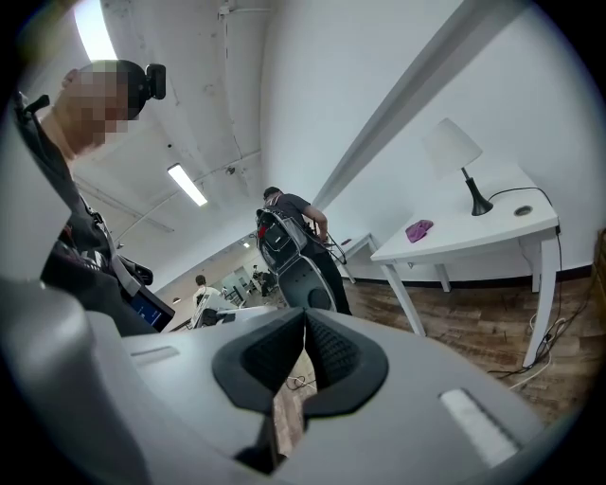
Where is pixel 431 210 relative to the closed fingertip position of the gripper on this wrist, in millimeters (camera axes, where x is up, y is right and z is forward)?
(233, 821, 636)

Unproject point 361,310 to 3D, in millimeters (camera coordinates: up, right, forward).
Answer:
(-856, 657, 1532)

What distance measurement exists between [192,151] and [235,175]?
116.7 cm

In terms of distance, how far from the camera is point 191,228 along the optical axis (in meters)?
3.227

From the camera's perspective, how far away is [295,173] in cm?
187.4

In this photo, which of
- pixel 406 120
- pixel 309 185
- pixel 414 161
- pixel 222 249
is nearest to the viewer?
pixel 406 120

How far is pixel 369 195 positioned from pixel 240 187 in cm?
320.3

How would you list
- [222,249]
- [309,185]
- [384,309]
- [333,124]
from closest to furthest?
[333,124]
[384,309]
[309,185]
[222,249]

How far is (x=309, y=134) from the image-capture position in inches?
49.29

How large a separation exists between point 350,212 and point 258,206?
2.914 meters

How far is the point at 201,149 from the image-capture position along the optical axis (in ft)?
5.818

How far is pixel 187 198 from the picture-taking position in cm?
251.5

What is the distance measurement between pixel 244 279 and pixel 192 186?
3.681m

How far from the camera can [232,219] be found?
139.97 inches

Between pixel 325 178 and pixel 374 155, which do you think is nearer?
pixel 374 155

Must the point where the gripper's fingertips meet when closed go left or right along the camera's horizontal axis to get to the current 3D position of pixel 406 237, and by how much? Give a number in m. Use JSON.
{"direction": "right", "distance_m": 0.551}

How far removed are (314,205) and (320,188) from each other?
0.481 meters

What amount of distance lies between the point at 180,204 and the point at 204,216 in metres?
0.869

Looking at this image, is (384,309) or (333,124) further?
(384,309)

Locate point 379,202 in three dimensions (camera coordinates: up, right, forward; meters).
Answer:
(0.331, 0.668, 1.198)

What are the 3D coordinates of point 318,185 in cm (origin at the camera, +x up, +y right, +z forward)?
(61.5, 14.5, 158.3)

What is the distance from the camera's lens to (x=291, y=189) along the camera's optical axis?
227.8 centimetres

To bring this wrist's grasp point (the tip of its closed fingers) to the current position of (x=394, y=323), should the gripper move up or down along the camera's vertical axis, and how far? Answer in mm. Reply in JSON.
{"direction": "down", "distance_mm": 700}

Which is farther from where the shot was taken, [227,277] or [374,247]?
[227,277]

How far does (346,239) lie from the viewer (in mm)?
1965

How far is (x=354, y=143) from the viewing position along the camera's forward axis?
3.095 ft

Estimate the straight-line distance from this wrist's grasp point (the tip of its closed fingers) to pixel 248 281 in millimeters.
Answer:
5270
